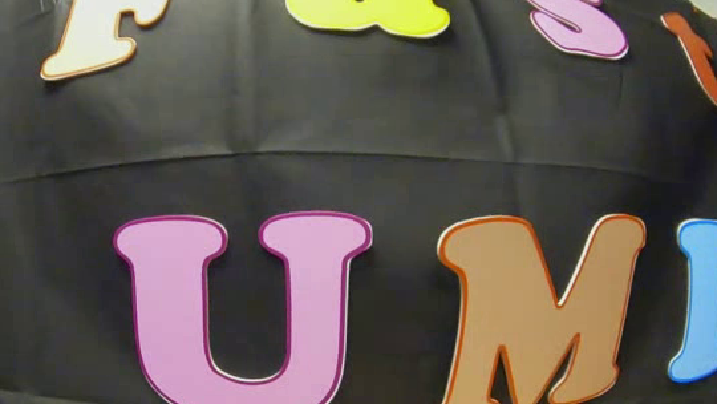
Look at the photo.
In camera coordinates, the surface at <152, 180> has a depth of 47.3 cm.
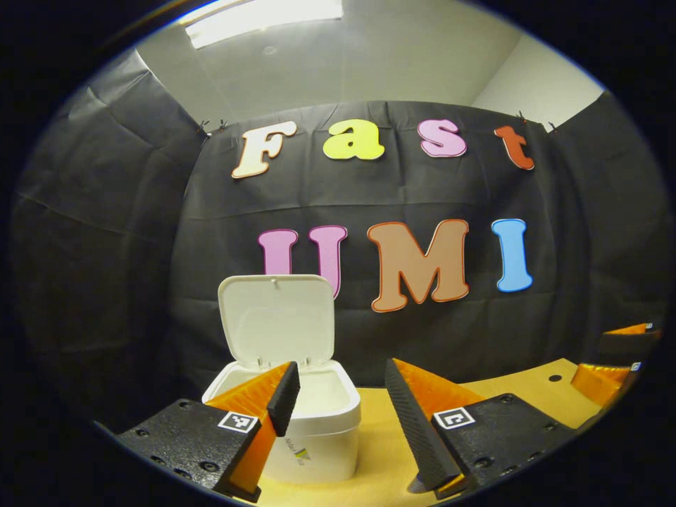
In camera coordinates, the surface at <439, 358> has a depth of 59.3 cm.
